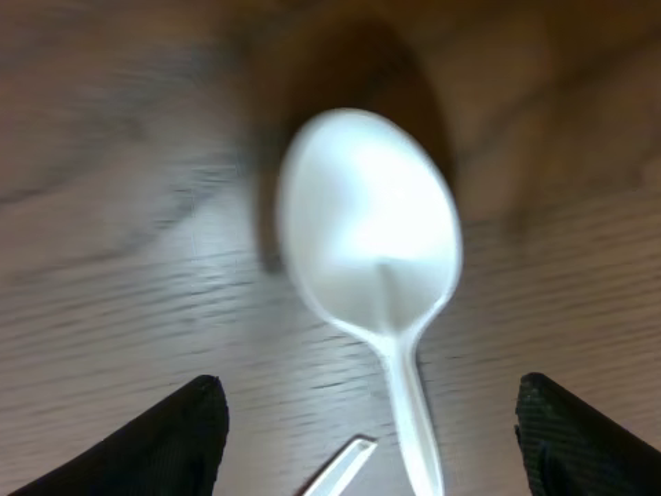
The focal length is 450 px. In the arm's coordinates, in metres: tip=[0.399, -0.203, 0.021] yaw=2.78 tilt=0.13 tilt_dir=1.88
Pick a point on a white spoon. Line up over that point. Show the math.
White spoon: at (369, 222)
Going straight down, the gripper lands at: (356, 337)
Gap right in the image ~ 0.003 m
Gap up in the image ~ 0.031 m
Image right, in the arm's axes = (cos(yaw), sin(yaw)) = (cos(2.78), sin(2.78)) = (-0.935, 0.354)
Image up, in the arm's axes = (-sin(yaw), cos(yaw)) = (-0.354, -0.935)
Move = gap right * image right + gap up * image up = 0.003 * (-0.935, 0.354) + 0.031 * (-0.354, -0.935) = (-0.014, -0.028) m
New position = tip + move = (0.399, -0.203) + (-0.014, -0.028) = (0.385, -0.231) m
Distance to move = sqrt((-0.014)**2 + (-0.028)**2) = 0.031 m
Lined up before the move (within 0.02 m)? 0.031 >= 0.02, so no
